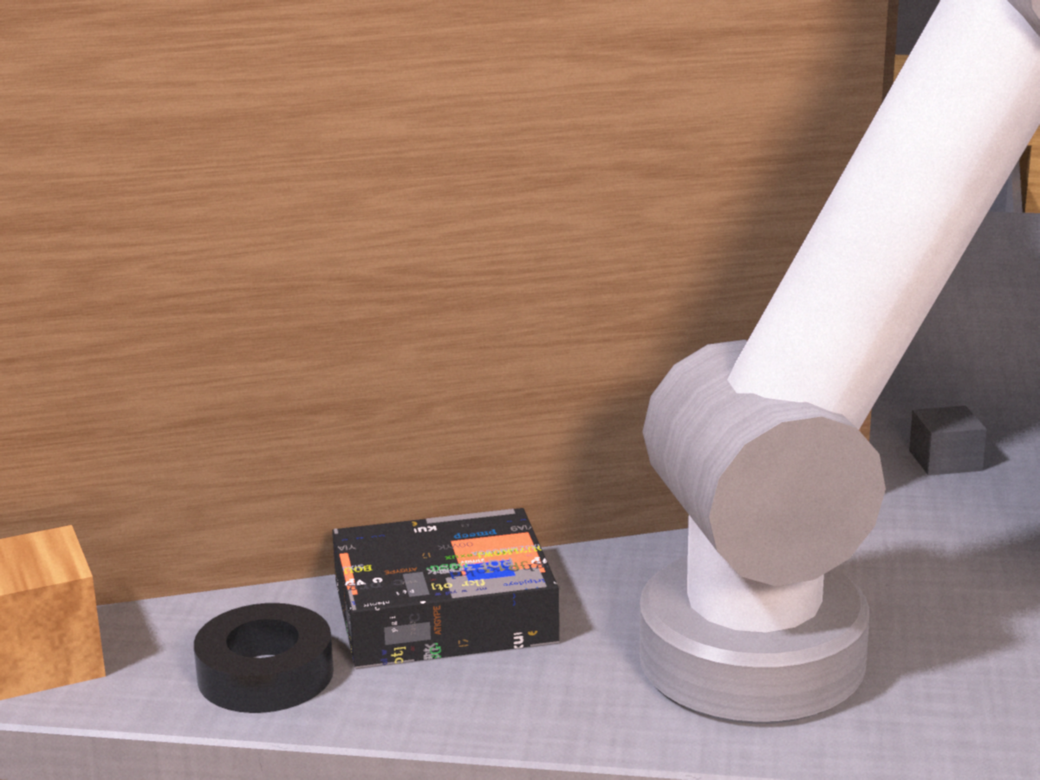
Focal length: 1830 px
the depth at the surface at (466, 161)? (Unit: centimetres)
82.6
From where this photo was taken, how far away is the block at (947, 440)? (Unit: centimetres)
97.3
How much deeper does the surface at (665, 552) sit in the image than the surface at (945, 239)? (Unit: centimetres)
18.7
the depth at the box at (444, 588)? (Unit: centimetres)
82.2
Are the camera and the surface at (176, 510) separated by more than 60 cm? Return a boolean.
true
depth of the surface at (691, 99)
(Unit: centimetres)
83.9
